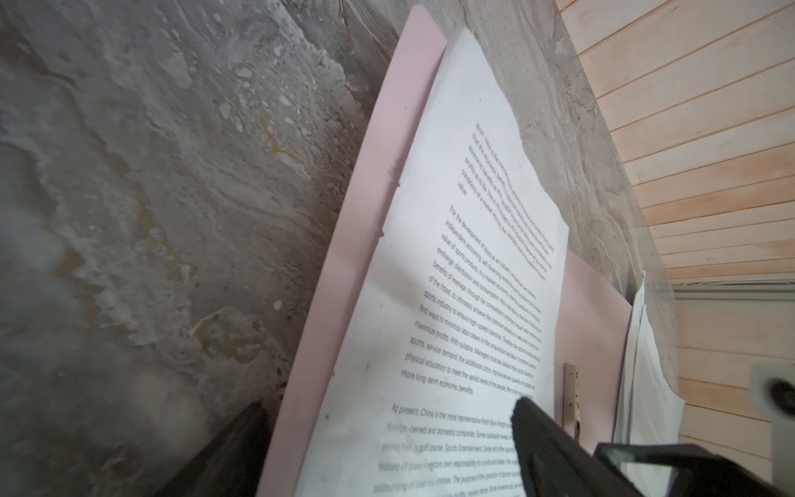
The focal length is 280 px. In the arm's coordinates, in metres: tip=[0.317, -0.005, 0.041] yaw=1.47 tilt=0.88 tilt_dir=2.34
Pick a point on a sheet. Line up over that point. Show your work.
Sheet: pixel (448, 344)
Where the gripper would land: (359, 404)
Error right in the image ≈ 0.049 m
Error up in the image ≈ 0.017 m
Image right, in the arm's axes = (cos(yaw), sin(yaw)) = (cos(1.47), sin(1.47)) = (0.101, 0.995)
Image up, in the arm's axes = (-sin(yaw), cos(yaw)) = (-0.995, 0.101)
Move = error right × image right + error up × image up = 0.049 × (0.101, 0.995) + 0.017 × (-0.995, 0.101) = (-0.012, 0.050) m
New position = tip + move = (0.317, -0.005) + (-0.012, 0.050) = (0.305, 0.045) m
Distance to move = √((-0.012)² + 0.050²) = 0.051 m
Lined up already (within 0.02 m)? 0.051 ≥ 0.02, so no
